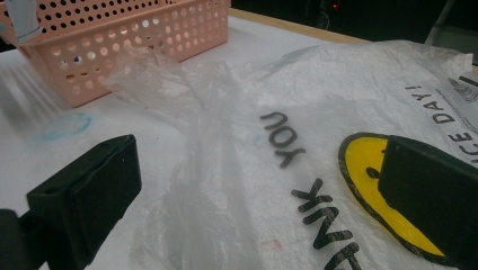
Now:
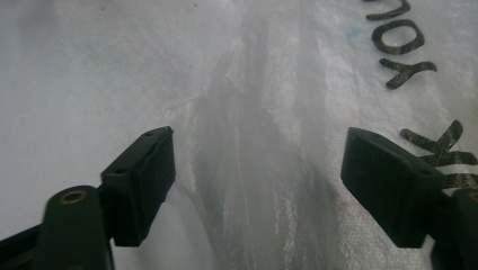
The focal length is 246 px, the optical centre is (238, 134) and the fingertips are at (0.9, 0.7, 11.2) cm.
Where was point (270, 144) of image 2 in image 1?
[208, 211]
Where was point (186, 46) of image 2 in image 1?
[153, 165]
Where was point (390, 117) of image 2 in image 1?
[284, 184]
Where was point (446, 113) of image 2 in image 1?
[313, 175]
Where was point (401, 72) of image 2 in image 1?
[287, 157]
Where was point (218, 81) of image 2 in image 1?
[173, 182]
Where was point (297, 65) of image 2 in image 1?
[221, 164]
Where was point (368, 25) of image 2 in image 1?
[265, 132]
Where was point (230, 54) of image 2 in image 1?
[179, 164]
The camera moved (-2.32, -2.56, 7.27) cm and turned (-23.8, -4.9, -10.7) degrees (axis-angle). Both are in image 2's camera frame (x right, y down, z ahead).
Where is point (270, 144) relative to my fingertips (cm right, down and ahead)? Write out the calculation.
Match in image 1: (208, 211)
Lens distortion: small
Without the rotation = (208, 211) rotated by (23.8, 4.9, 10.7) degrees = (226, 102)
Disparity in x = 226 - 270 = -44 px
Pixels from centre = 226 - 238 = -12 px
Depth = (focal length × move right - pixels from centre × move ahead) / disparity = (246 × (-2.32) - (-12) × 7.27) / (-44) = (-570.72 - (-87.24)) / (-44) = -483.48 / (-44) = 11.0 cm
Right of the camera = (x - centre x) × depth / focal length = (270 - 238) × 11.0 / 246 = 1.4 cm
Down from the camera = (y - centre y) × depth / focal length = (144 - 134) × 11.0 / 246 = 0.4 cm
Offset = (right, down, depth) - fingertips = (1.4, 0.4, 11.0) - (0.9, 0.7, 11.2) = (0.5, -0.3, -0.2) cm
Between the fingers? yes
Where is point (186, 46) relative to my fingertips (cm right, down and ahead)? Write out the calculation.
Match in image 1: (153, 165)
Lens distortion: small
Without the rotation = (153, 165) rotated by (23.8, 4.9, 10.7) degrees = (178, 47)
Disparity in x = 178 - 186 = -8 px, too small to triangulate
Depth ≈ 14.2 cm
Right of the camera = (x - centre x) × depth / focal length = (186 - 238) × 14.2 / 246 = -3.0 cm
Down from the camera = (y - centre y) × depth / focal length = (46 - 134) × 14.2 / 246 = -5.1 cm
Offset = (right, down, depth) - fingertips = (-3.0, -5.1, 14.2) - (0.9, 0.7, 11.2) = (-3.9, -5.8, 3.0) cm
Between the fingers? no
